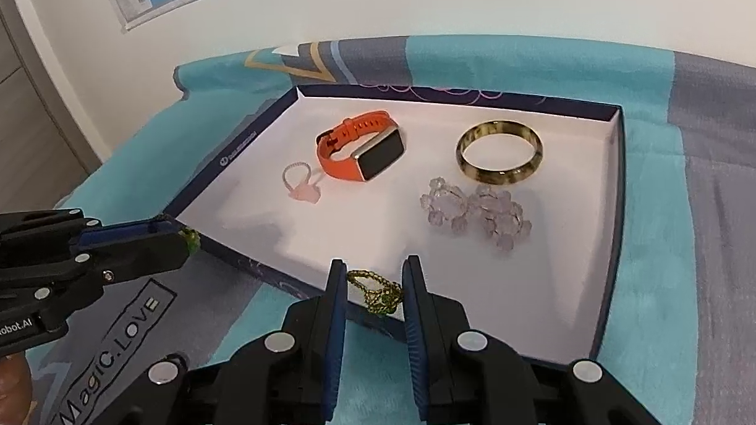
**What width must the gripper clear to close on the orange watch at [384, 148], in inches? Just the number.**
2.5

**If I'm looking through this camera, how far away is the orange watch at [384, 148], in inches? Just the number.**
10.6

